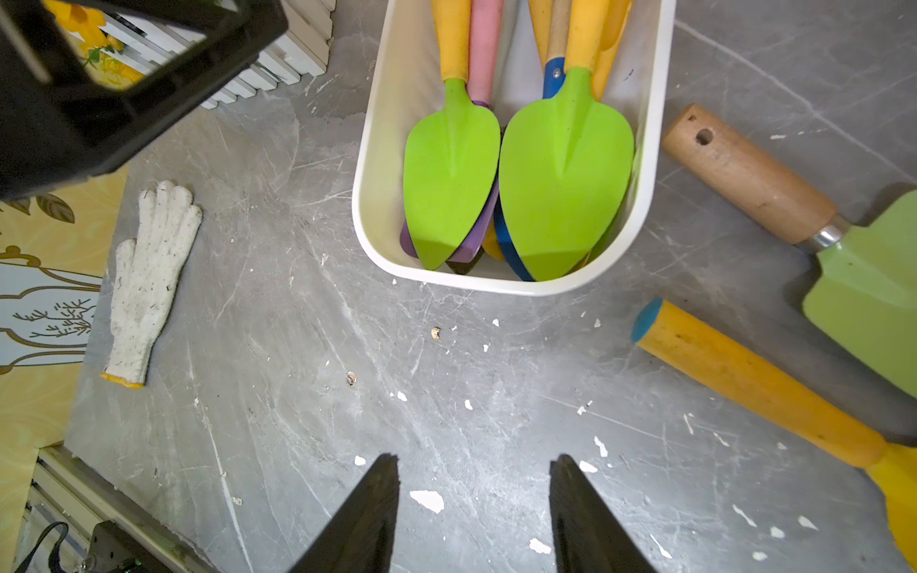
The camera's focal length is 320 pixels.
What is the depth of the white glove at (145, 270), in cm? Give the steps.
True size ≈ 23.7 cm
Opposite edges: (106, 379), (176, 184)
Apparent size = √((176 - 106)² + (379 - 184)²) = 207 px
Distance from the camera = focal length × true size / apparent size = 320 × 23.7 / 207 = 36.6 cm
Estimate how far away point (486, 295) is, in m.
0.23
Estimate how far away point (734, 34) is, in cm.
18.9
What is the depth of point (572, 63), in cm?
18.0
